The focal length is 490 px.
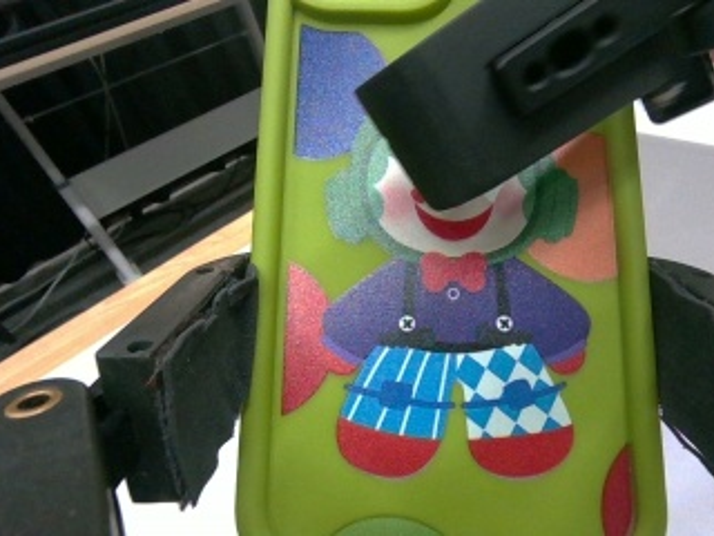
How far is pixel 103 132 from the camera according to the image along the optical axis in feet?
5.766

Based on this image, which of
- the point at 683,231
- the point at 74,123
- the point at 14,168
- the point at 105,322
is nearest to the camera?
the point at 683,231

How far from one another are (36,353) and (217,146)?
1.421 m

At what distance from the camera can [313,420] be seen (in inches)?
3.13

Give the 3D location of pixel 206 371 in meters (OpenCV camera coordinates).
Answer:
(-0.021, 0.014, 0.069)

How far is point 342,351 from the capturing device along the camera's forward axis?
8.1 cm

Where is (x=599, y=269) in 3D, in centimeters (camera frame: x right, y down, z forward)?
(4.2, 0.0, 8.0)

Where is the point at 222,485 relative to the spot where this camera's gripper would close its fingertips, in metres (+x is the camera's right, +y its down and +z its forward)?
(-0.090, 0.106, 0.147)

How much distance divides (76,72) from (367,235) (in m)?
1.908

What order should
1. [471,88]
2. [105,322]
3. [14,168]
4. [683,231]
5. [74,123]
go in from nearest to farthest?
[471,88]
[683,231]
[105,322]
[74,123]
[14,168]

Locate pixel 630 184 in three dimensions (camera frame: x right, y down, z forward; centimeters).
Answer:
(4.8, -1.5, 8.1)

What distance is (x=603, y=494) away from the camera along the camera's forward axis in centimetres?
7.3

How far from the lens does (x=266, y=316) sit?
8.3cm

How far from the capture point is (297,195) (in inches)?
3.44

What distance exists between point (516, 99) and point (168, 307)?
0.193ft

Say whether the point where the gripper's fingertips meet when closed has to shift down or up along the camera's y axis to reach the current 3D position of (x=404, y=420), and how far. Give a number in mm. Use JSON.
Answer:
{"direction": "down", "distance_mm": 17}

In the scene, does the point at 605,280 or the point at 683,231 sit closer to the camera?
the point at 605,280

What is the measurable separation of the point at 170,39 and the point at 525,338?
2.036 meters

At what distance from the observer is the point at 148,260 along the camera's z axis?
186.0 centimetres

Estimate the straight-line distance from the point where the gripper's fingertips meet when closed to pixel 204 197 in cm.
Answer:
217.4

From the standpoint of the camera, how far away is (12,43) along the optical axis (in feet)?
2.878

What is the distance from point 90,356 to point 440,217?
37.8 centimetres

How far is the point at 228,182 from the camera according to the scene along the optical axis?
87.00 inches

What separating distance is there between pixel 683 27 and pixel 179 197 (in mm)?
2318

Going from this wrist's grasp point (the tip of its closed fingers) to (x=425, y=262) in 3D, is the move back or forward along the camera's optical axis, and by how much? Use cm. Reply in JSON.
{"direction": "back", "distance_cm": 2.9}

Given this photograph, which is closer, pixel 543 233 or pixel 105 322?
pixel 543 233

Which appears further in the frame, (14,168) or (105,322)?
(14,168)
